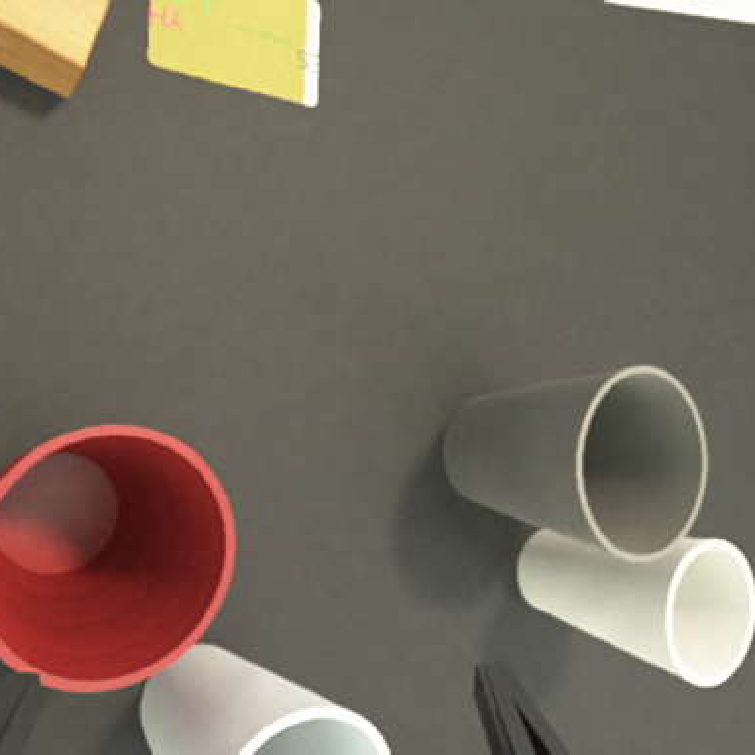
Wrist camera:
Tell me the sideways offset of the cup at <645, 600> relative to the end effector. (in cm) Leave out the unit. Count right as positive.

16.8

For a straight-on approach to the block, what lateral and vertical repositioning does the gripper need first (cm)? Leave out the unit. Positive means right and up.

[-8.9, 12.6]

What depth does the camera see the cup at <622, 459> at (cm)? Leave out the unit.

38.3

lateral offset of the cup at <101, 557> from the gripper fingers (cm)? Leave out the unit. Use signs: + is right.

-7.7

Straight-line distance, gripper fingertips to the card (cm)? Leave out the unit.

30.9

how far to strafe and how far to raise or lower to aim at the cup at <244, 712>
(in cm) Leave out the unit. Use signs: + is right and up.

[-1.3, -9.3]

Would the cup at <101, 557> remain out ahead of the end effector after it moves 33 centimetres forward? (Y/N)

N

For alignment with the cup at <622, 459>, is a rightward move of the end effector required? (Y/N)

Y

